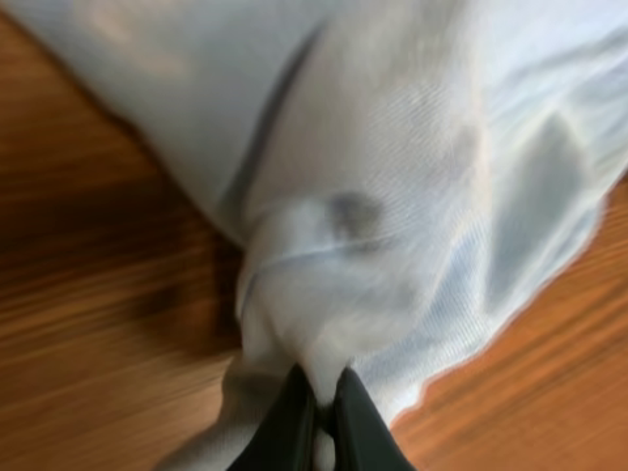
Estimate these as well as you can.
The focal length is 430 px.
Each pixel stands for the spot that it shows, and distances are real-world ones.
Point (7, 404) lies at a distance from point (47, 42) of about 9.8 centimetres.
Judging by eye, point (7, 404) is 12.1 centimetres from the camera.
Looking through the camera, point (238, 123) is about 11.7 centimetres away.
